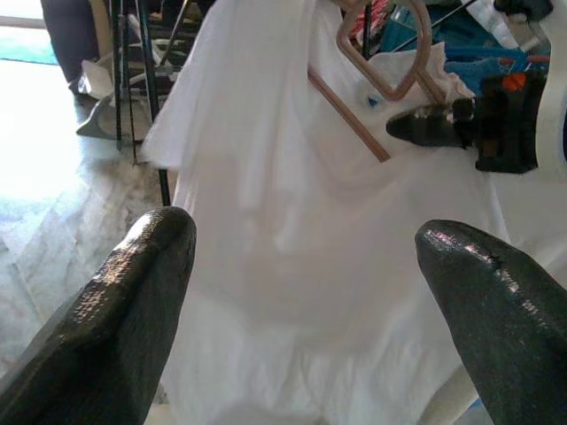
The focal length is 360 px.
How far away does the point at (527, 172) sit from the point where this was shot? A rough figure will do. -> 0.25 m
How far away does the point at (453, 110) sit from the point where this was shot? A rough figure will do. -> 0.27 m
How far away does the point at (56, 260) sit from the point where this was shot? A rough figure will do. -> 0.91 m
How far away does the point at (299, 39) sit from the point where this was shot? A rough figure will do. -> 0.32 m
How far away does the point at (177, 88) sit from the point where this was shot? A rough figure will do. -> 0.34 m
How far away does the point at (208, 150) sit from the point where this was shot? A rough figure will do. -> 0.36 m
